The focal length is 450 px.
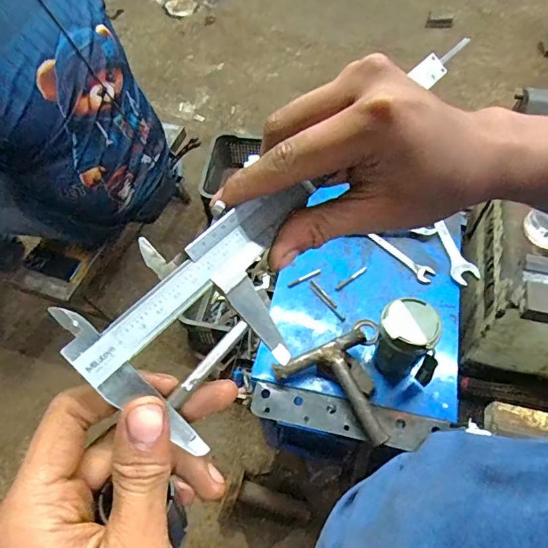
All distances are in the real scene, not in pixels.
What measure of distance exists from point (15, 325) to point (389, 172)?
5.360 ft

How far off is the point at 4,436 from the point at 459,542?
1.55 metres

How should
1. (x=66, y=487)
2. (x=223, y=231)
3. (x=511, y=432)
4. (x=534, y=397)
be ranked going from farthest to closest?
(x=534, y=397) > (x=511, y=432) > (x=223, y=231) > (x=66, y=487)

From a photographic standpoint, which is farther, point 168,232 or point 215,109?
point 215,109

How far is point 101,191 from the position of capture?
1.20 metres

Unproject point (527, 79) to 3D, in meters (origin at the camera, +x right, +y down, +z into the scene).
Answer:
(1.278, -0.977, 2.266)

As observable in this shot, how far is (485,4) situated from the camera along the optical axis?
2.24 m

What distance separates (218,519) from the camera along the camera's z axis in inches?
46.42

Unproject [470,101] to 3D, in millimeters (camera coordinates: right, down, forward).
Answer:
(975, -859, 2238)

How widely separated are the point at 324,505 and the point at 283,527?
0.12 meters

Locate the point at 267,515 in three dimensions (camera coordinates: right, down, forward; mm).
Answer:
(-17, 660, 1228)

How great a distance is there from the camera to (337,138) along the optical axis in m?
0.19

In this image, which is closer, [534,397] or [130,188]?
[534,397]

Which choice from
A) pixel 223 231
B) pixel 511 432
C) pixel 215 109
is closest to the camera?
pixel 223 231

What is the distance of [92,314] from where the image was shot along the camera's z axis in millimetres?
1437

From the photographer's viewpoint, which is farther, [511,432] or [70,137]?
[70,137]

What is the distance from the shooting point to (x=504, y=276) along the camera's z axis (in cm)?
76.2

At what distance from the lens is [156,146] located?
1288 millimetres

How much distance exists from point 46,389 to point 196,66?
5.332 feet

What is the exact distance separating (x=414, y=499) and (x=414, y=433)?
394 mm

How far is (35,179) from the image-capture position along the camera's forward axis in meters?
1.14

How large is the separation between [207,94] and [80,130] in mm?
1130

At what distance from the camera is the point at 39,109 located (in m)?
1.01
